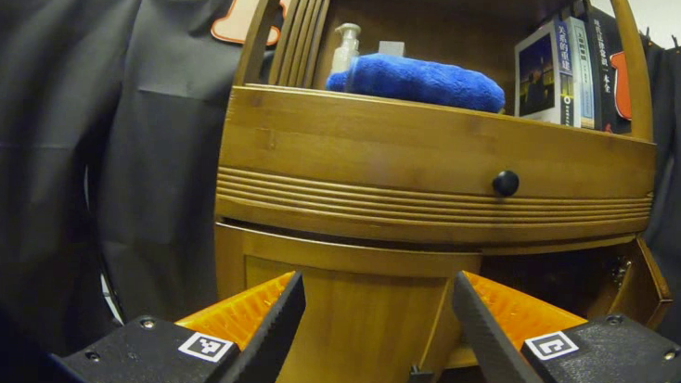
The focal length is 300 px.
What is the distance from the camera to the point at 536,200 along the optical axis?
0.724ft

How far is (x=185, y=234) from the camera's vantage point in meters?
0.50

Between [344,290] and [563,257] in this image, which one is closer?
[344,290]

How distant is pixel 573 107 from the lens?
0.29m

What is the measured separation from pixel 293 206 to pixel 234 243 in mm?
68

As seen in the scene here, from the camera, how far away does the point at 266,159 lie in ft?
0.75

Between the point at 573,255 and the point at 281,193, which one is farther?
the point at 573,255

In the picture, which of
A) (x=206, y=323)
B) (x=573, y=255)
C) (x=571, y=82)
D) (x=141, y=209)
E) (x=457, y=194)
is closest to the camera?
(x=206, y=323)

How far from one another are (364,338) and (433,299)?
86mm

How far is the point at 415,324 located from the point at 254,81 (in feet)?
0.99

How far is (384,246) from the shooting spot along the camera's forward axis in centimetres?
24.0

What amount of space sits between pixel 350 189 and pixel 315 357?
8.68 inches

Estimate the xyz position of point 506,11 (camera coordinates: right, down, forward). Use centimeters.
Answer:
(33.1, -40.4, 42.4)

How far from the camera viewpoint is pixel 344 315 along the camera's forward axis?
26.0cm

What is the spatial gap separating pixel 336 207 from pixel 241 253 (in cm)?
9.7

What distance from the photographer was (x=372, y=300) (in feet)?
0.83

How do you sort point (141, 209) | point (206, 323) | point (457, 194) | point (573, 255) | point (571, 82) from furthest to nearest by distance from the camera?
point (141, 209)
point (573, 255)
point (571, 82)
point (457, 194)
point (206, 323)

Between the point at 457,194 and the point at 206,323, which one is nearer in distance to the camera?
the point at 206,323

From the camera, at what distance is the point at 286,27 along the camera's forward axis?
32.4 cm

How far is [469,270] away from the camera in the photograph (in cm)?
24.0

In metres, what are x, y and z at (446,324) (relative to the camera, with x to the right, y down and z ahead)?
(0.098, 0.156, 0.258)

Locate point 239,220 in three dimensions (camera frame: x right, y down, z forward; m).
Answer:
(-0.086, 0.030, 0.243)

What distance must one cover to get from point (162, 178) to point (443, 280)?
18.38 inches
